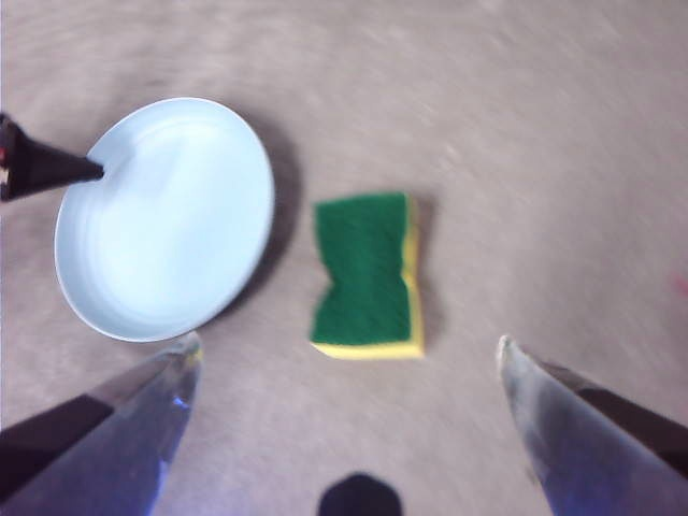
Find the real distance, not the image one, between point (591, 65) and point (429, 30). In mm, please. Roughly is fine. Return JSON.
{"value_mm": 126}
How much more remote from the camera is point (41, 166) than point (441, 436)? In mm, please. Roughly is fine. Return JSON.
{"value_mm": 90}
I need to know: is point (100, 45) over 780 millimetres from the camera? Return JSON.
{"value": false}
Of point (591, 65) and point (71, 235), which has the smaller depth? Return JSON.
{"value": "point (591, 65)"}
How far is point (429, 30) from where the picture was taken? In mm, please. Roughly is fine. Return JSON.
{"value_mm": 386}
